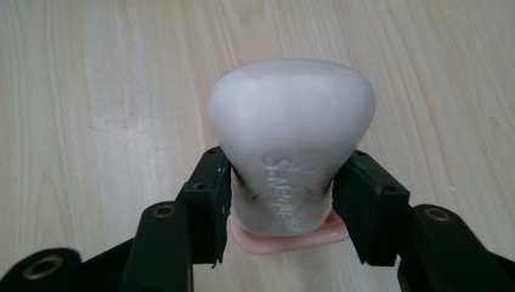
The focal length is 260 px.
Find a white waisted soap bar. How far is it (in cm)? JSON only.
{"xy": [292, 106], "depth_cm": 7.2}
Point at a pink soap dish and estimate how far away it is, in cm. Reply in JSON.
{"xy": [260, 245], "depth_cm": 15.5}
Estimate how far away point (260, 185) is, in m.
0.087
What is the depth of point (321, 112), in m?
0.072
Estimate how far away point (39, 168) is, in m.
0.191
